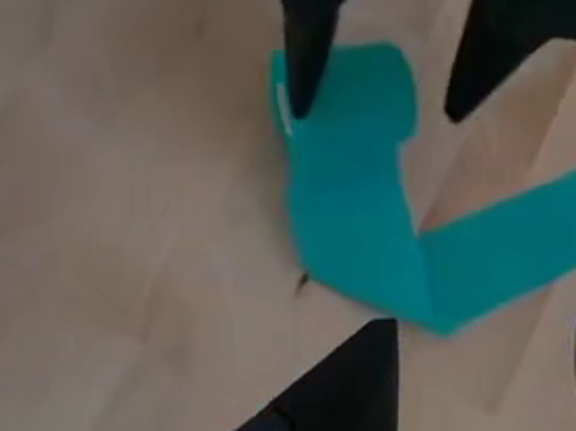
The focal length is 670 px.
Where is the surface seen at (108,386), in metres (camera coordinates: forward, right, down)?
(0.268, -0.066, 0.065)

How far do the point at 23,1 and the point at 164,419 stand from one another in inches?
6.48

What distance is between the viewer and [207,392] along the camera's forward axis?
27.9 centimetres

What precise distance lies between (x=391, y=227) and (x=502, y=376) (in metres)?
0.10

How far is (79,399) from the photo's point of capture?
26.4 cm

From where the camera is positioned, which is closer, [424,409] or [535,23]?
[535,23]

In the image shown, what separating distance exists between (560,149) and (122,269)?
225 mm

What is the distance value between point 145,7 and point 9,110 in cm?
6.4

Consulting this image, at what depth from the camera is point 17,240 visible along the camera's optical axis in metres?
0.26

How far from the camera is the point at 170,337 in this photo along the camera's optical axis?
10.84 inches

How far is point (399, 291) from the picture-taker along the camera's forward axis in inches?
11.93

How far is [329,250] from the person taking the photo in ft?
0.97

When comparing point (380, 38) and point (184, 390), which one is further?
point (380, 38)

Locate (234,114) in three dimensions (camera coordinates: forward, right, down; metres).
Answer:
(0.289, -0.021, -0.042)

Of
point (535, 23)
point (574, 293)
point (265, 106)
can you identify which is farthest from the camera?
point (574, 293)

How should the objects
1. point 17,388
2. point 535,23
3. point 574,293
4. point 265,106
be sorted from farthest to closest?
1. point 574,293
2. point 265,106
3. point 17,388
4. point 535,23

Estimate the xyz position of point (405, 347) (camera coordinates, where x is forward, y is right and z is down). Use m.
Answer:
(0.307, 0.055, 0.062)

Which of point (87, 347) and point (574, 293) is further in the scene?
point (574, 293)

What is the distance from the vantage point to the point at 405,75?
1.030 feet

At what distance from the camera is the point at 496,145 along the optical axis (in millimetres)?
328

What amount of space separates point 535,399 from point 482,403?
0.03m

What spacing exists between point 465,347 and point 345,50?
152 mm

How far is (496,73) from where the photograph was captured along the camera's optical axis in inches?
10.11
